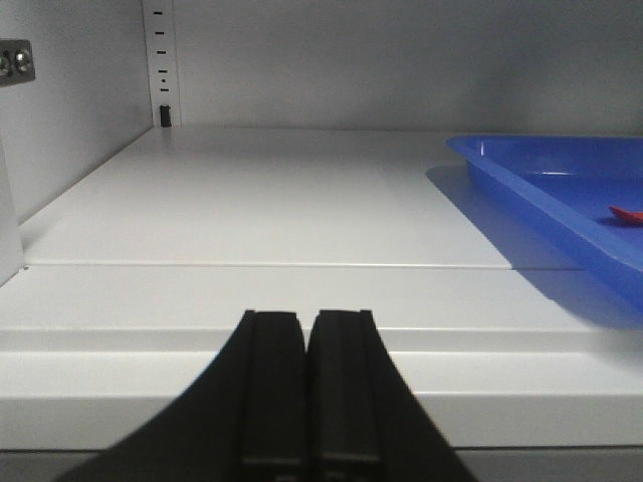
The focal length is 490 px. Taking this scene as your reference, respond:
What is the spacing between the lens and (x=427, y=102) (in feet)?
1.89

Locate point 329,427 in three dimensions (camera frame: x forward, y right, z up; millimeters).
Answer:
(75, 3, -31)

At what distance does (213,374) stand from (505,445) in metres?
0.13

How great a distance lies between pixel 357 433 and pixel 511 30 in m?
0.58

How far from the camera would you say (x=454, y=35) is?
0.55m

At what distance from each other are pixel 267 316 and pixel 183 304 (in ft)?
0.34

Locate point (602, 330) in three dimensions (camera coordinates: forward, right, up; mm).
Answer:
(192, 113, -44)

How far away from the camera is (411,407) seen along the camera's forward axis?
8.1 cm

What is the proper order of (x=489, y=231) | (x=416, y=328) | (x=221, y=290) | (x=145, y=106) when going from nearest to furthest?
(x=416, y=328) → (x=221, y=290) → (x=489, y=231) → (x=145, y=106)

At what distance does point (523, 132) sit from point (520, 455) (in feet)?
1.62

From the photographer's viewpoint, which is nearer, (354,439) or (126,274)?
(354,439)

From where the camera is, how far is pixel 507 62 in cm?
56.5

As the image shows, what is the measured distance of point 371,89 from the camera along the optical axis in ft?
1.86

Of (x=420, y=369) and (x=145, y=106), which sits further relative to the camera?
(x=145, y=106)

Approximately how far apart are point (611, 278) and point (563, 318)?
0.03 m

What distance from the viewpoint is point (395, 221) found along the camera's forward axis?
298 mm

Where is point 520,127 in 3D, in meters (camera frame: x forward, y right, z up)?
(0.591, 0.250, 0.108)

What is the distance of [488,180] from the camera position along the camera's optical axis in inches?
12.74

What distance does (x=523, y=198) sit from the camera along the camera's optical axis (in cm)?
25.4

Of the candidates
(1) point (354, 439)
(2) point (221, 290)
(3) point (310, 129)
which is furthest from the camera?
(3) point (310, 129)

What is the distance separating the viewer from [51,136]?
0.31 m

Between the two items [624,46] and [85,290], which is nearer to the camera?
[85,290]

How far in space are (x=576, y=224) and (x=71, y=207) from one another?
0.899 feet
